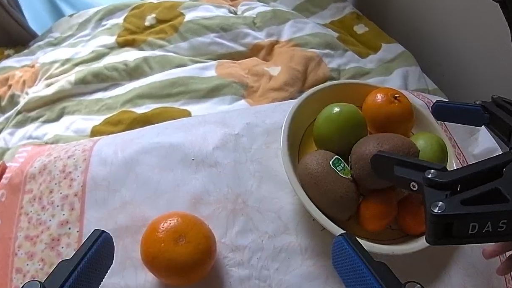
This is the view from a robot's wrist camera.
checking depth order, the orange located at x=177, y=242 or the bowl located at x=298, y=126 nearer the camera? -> the orange
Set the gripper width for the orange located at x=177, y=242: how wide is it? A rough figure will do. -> approx. 55 mm
